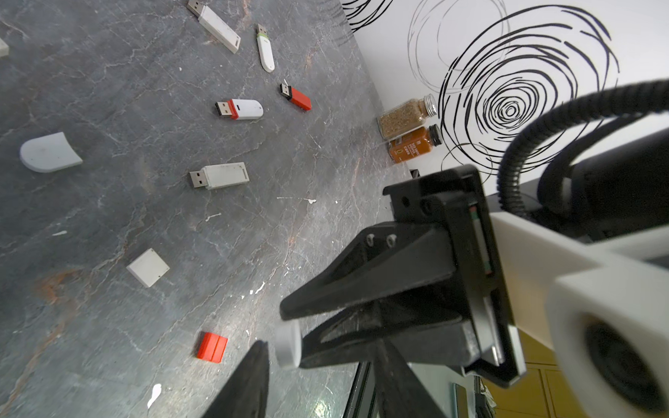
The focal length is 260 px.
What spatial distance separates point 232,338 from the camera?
203mm

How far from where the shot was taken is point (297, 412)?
9.40 inches

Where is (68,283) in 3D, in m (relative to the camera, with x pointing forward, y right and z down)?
(0.133, -0.146, 0.038)

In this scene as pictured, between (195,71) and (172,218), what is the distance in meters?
0.132

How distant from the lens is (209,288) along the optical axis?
19.6 centimetres

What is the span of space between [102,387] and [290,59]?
366 mm

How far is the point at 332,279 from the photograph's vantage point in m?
0.136

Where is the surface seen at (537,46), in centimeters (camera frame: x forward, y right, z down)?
(52.6, 40.1, -30.2)

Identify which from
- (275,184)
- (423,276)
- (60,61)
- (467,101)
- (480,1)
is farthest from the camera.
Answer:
(467,101)

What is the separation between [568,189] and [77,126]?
0.290m

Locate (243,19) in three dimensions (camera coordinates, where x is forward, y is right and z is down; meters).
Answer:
(0.292, -0.108, -0.208)

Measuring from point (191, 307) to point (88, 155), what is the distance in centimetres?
11.4

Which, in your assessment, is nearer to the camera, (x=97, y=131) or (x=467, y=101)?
(x=97, y=131)

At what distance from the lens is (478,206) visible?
0.123m

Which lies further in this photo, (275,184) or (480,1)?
(480,1)

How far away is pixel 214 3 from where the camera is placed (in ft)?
0.858

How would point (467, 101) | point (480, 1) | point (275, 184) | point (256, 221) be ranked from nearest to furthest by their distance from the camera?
point (256, 221)
point (275, 184)
point (480, 1)
point (467, 101)

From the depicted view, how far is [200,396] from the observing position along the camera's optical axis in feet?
0.572

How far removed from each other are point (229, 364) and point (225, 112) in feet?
0.663

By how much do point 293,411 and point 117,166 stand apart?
0.238 meters

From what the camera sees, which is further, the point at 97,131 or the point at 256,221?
the point at 256,221

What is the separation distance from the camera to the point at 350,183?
16.37 inches

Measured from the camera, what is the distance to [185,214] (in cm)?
19.2
